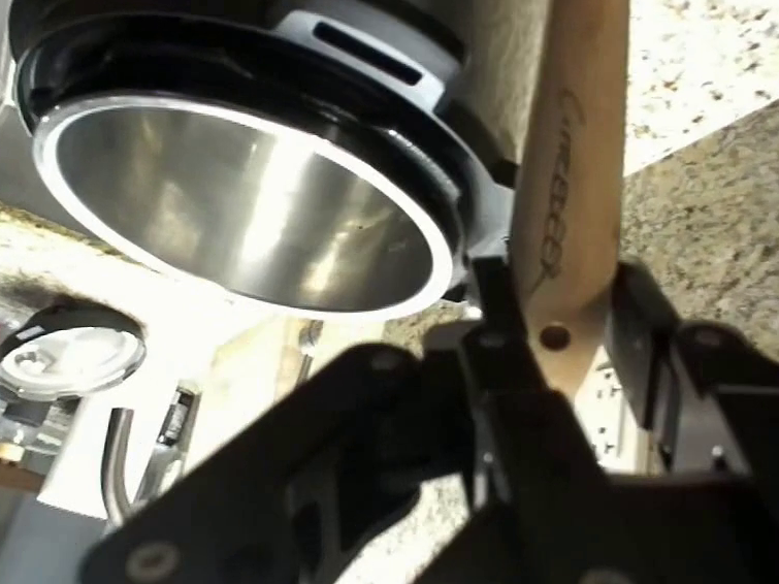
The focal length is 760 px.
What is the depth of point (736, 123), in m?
0.532
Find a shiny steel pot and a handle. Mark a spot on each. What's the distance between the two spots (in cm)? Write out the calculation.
Shiny steel pot: pixel (278, 17), depth: about 25.8 cm
Handle: pixel (571, 173), depth: about 14.5 cm
Gap in the image plane: about 10.1 cm
Depth gap = 25.8 - 14.5 = 11.3 cm
Straight-line distance = sqrt(gap in the image plane^2 + depth gap^2) = sqrt(10.1^2 + 11.3^2) = 15.2 cm
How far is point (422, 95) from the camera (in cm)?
27.6
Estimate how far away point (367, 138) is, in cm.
28.8
